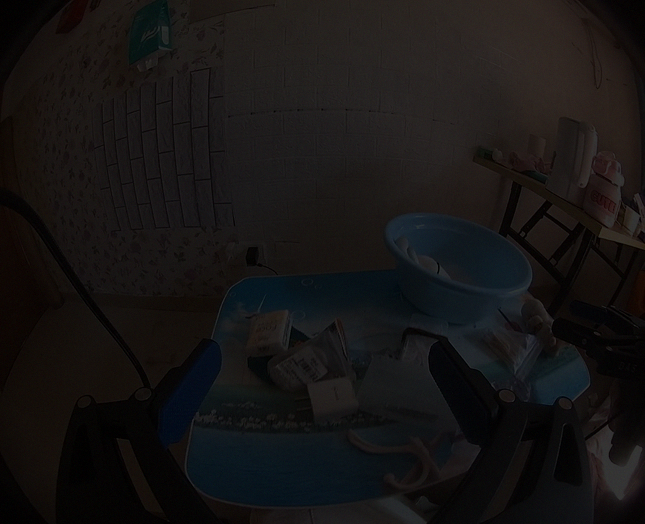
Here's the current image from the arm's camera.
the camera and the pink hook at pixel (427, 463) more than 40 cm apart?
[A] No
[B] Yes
[A] No
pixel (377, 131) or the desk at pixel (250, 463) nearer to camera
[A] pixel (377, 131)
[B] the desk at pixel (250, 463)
[B] the desk at pixel (250, 463)
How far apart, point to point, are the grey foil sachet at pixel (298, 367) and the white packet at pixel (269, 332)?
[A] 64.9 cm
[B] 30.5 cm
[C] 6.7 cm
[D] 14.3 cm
[C] 6.7 cm
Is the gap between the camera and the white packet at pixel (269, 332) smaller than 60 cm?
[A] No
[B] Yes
[B] Yes
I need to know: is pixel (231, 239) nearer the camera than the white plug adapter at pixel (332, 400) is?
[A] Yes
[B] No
[B] No
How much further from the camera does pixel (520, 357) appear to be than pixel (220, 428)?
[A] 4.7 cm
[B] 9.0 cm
[A] 4.7 cm
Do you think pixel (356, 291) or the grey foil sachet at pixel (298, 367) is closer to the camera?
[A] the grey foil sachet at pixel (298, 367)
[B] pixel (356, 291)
[A] the grey foil sachet at pixel (298, 367)
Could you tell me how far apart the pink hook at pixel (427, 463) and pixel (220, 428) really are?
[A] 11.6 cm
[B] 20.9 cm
[B] 20.9 cm
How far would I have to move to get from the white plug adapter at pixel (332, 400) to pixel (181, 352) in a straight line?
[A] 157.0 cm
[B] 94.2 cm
[B] 94.2 cm
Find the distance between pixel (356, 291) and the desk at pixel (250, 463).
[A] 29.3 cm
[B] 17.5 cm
[A] 29.3 cm
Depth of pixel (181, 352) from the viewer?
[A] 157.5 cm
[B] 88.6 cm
[B] 88.6 cm
